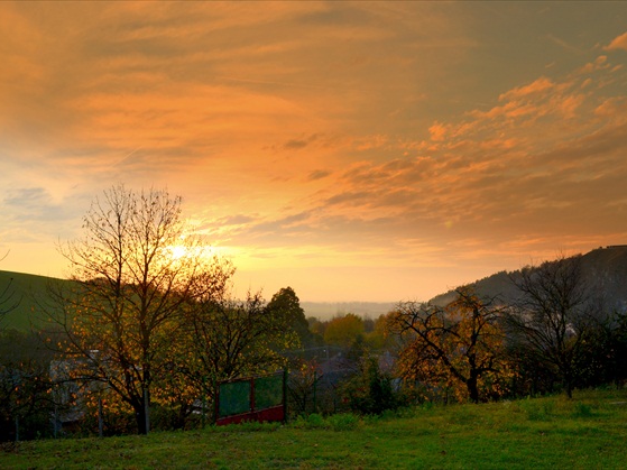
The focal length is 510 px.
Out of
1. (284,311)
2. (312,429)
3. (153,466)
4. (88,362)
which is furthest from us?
(284,311)

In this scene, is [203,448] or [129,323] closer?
[203,448]

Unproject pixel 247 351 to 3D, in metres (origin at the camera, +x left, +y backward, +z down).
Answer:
(3.87, -29.52, 6.83)

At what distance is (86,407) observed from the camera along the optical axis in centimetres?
3049

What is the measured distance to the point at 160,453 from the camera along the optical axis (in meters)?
13.9

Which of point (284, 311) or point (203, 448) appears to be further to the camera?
point (284, 311)

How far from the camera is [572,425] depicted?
15.3m

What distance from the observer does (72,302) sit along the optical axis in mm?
26922

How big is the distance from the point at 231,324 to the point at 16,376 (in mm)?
14468

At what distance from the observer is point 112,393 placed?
26284mm

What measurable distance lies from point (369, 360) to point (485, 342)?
8.67m

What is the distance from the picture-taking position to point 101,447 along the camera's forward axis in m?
15.7

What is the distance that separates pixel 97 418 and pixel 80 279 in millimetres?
9699

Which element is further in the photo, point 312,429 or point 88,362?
point 88,362

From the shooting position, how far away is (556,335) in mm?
22532

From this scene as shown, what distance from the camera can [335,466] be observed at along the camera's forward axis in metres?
11.9

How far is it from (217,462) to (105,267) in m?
18.4

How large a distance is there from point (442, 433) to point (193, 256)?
64.2ft

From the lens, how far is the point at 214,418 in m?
20.1

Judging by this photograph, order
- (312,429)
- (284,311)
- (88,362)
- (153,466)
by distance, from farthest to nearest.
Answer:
(284,311) > (88,362) > (312,429) > (153,466)

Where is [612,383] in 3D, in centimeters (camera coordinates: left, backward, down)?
(-1567, -2674, 776)

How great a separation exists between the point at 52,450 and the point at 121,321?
35.4 ft

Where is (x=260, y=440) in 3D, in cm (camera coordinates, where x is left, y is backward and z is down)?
(162, -1548, 629)
